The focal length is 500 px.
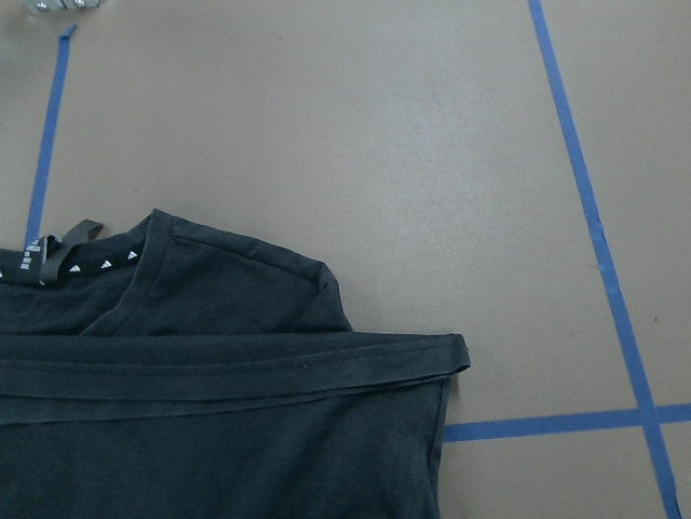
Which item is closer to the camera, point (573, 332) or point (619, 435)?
point (619, 435)

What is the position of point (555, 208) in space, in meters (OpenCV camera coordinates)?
(0.145, -0.035, 0.348)

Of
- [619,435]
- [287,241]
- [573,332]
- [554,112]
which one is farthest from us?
[554,112]

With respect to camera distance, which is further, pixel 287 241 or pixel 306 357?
pixel 287 241

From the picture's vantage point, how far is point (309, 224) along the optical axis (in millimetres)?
352

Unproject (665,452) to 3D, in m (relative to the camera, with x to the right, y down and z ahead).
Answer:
(0.184, 0.112, 0.287)

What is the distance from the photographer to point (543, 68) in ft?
1.288

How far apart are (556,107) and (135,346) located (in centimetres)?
34.5

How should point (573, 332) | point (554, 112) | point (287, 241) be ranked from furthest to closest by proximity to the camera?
point (554, 112) > point (287, 241) > point (573, 332)

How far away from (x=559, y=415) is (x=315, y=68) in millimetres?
308

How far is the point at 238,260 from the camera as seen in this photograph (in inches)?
13.42

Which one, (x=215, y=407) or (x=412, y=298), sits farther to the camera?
(x=412, y=298)

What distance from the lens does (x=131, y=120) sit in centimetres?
39.1

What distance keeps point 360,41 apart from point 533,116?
0.152 meters

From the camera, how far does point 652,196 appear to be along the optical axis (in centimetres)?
34.7

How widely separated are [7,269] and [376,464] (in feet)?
0.904

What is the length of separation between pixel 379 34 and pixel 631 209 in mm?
237

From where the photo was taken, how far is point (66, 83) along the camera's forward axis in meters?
0.408

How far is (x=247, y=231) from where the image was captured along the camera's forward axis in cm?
35.2

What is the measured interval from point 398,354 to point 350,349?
1.17 inches

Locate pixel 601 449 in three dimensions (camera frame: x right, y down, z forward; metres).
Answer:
(0.148, 0.111, 0.290)

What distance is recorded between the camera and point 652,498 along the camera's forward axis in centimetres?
27.9

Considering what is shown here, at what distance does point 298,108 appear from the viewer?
38.9 cm
